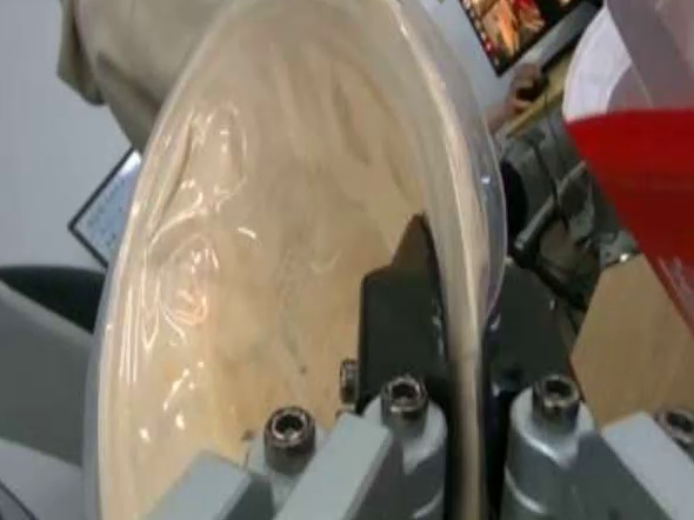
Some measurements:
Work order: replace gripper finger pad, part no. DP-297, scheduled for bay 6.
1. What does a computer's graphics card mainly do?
It renders images for display.
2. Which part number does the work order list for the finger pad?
The part number listed is DP-297.
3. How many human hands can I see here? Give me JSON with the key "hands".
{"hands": 1}
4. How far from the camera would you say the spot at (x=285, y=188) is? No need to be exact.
Approximately 20 centimetres
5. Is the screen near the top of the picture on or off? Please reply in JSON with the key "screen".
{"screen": "on"}
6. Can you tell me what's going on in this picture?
A close-up from a gripper shows a big, shiny, see-through curved object with its rim between dark fingers, with a tilted office-like room behind it.
